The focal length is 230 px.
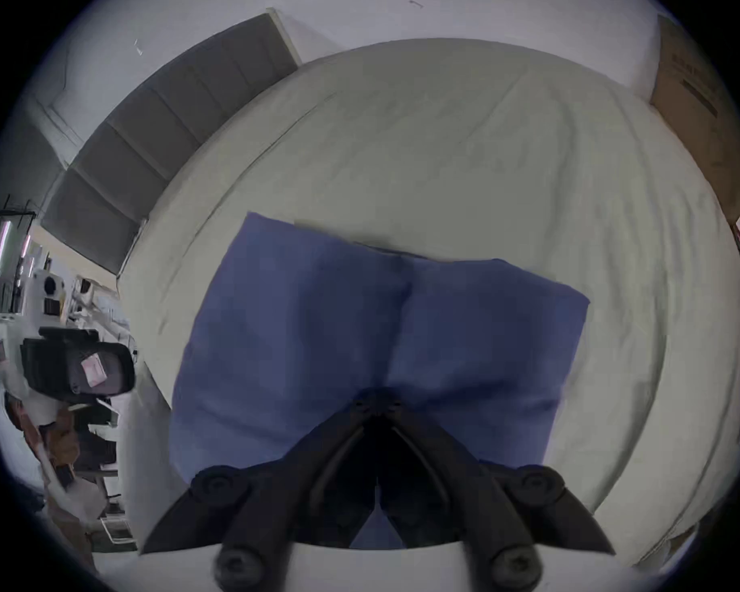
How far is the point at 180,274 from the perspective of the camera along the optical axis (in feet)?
0.58

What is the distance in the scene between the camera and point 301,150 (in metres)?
0.18

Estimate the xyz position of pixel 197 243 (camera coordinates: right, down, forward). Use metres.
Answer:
(-0.171, -0.052, 0.182)

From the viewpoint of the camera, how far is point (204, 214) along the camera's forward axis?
19.8 centimetres

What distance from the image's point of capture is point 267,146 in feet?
0.68

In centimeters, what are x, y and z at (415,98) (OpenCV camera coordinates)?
(4.4, -19.6, 16.9)

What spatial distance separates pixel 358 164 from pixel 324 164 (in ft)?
0.10

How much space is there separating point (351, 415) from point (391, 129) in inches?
7.89

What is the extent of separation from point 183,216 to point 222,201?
9.4 centimetres

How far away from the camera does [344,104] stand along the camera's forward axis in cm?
19.7

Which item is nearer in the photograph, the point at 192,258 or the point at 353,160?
the point at 353,160

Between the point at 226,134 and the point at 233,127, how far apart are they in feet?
0.07

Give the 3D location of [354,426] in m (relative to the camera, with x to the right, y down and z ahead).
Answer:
(-0.006, 0.049, 0.076)

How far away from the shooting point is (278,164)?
0.597 ft

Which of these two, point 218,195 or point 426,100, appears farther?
point 218,195

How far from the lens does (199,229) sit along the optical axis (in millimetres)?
191

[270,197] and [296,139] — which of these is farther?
[296,139]

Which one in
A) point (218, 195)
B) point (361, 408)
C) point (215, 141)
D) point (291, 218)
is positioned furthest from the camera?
point (215, 141)

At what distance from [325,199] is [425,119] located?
0.11 metres

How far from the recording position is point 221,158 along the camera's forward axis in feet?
0.81

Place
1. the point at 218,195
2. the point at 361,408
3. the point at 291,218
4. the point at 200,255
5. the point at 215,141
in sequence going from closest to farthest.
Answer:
the point at 361,408 < the point at 291,218 < the point at 200,255 < the point at 218,195 < the point at 215,141

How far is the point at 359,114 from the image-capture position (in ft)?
0.59

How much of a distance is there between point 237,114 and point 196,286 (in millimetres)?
433
